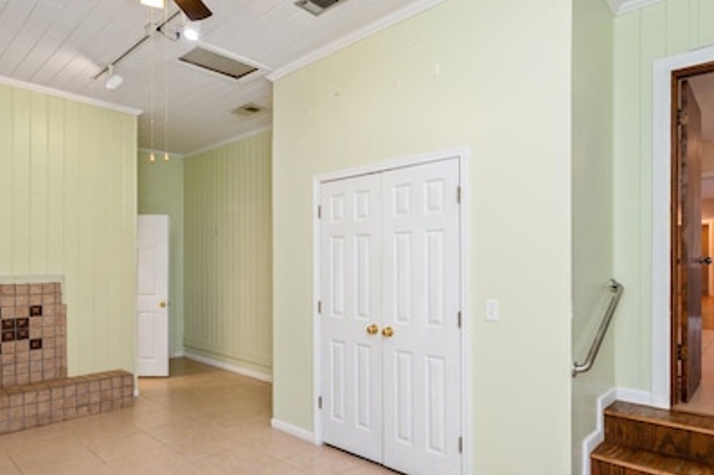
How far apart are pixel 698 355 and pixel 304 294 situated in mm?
3107

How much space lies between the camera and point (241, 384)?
18.4ft

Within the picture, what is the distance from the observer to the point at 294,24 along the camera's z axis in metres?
3.47

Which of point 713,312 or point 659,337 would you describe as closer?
point 659,337

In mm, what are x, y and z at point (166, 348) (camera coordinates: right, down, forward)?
(-2494, 1455, 5927)

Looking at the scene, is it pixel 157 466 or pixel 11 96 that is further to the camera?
pixel 11 96

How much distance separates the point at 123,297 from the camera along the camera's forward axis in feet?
16.5

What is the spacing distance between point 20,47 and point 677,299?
5127mm

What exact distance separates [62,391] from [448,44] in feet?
14.4

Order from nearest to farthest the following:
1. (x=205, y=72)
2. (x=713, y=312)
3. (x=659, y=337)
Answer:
(x=659, y=337), (x=205, y=72), (x=713, y=312)

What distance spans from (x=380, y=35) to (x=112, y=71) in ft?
7.95

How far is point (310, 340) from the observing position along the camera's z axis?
12.6 feet

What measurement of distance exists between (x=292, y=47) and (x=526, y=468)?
3.38 meters

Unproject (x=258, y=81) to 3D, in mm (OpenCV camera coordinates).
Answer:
(-942, -1436, 4502)

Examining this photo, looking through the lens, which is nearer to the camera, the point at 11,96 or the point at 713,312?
the point at 11,96

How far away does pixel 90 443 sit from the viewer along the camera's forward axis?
3.64 metres

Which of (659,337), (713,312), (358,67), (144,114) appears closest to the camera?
(659,337)

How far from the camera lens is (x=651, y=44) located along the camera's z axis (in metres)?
3.22

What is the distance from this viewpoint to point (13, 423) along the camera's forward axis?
388 cm

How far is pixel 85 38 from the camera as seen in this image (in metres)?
3.63

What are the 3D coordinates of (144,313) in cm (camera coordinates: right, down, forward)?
(-275, 100, 590)

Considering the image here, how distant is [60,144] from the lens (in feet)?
15.4

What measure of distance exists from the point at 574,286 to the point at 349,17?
2.32 meters
